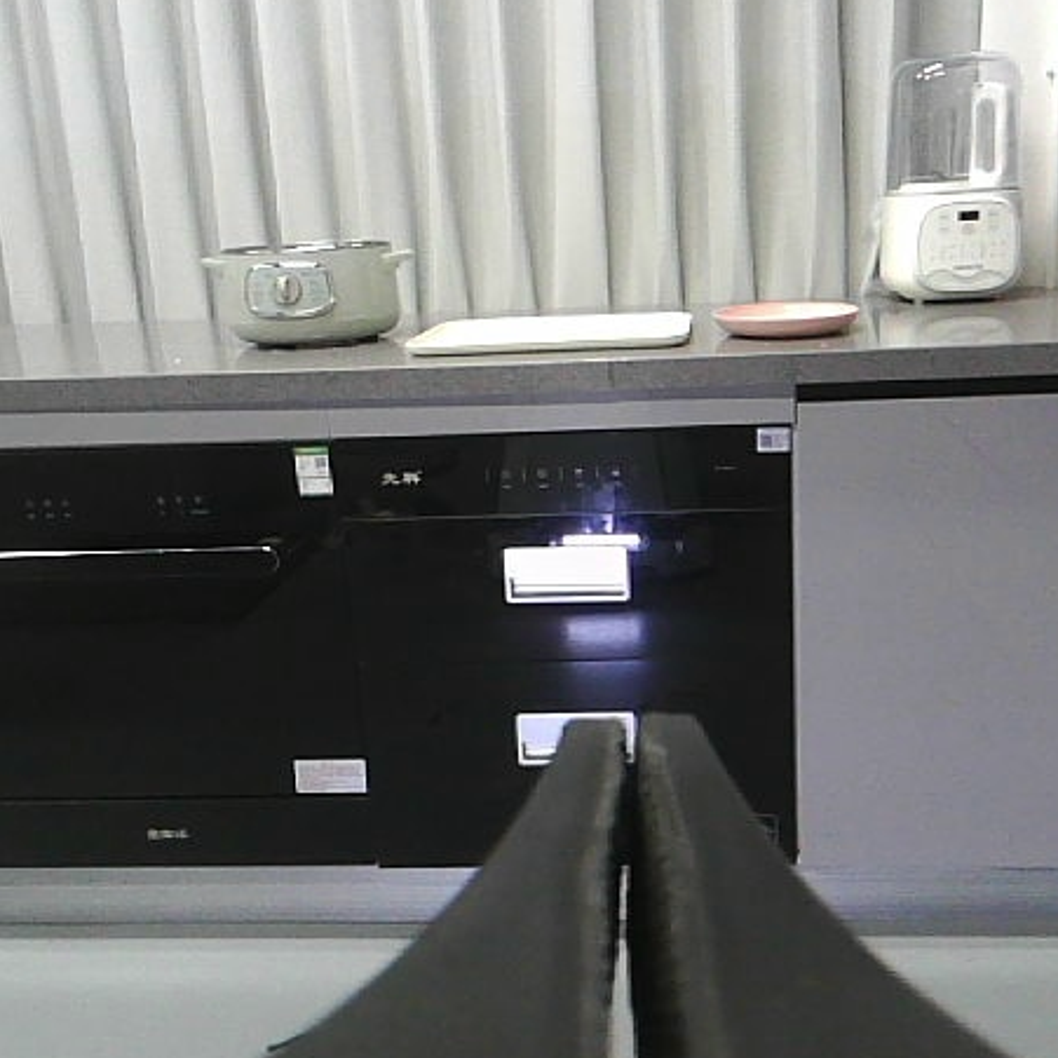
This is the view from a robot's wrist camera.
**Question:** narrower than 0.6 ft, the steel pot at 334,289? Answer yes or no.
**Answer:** Yes

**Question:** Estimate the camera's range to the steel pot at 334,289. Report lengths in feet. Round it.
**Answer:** Approximately 5 ft

